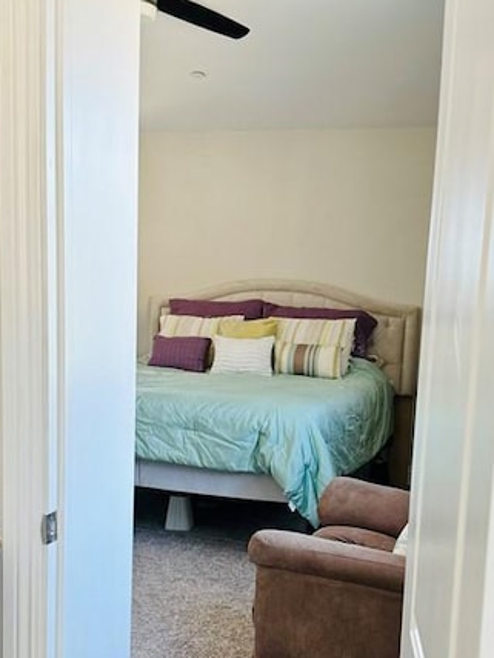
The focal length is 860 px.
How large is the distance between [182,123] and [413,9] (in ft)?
7.56

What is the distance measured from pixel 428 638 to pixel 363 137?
5.26 metres

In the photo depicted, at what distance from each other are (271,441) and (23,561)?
2.71 metres

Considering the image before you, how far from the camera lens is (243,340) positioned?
572 cm

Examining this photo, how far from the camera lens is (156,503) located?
5.08m

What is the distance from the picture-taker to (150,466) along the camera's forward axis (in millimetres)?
4507

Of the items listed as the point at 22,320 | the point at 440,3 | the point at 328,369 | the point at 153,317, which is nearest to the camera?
the point at 22,320

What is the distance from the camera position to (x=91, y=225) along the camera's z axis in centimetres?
169

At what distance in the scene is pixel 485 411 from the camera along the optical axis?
0.69 meters

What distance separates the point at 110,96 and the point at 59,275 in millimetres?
409

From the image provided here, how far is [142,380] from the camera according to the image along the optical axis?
16.8 ft

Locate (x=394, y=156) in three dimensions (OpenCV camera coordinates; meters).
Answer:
(0.98, -1.13, 5.87)

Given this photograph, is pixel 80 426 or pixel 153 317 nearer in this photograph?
pixel 80 426

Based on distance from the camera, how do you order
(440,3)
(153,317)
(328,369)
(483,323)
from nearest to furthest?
1. (483,323)
2. (440,3)
3. (328,369)
4. (153,317)

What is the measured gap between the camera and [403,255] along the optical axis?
585 cm

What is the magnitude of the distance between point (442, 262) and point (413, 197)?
190 inches

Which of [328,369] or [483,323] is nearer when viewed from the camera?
[483,323]

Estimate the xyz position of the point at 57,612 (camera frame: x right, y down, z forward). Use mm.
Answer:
(-360, 538, 1593)

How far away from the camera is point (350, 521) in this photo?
10.4 ft

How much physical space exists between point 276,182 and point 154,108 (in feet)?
3.10

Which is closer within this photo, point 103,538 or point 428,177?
point 103,538

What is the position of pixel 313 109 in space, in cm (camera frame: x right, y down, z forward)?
(43, -139, 579)

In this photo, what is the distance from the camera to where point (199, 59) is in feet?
17.2
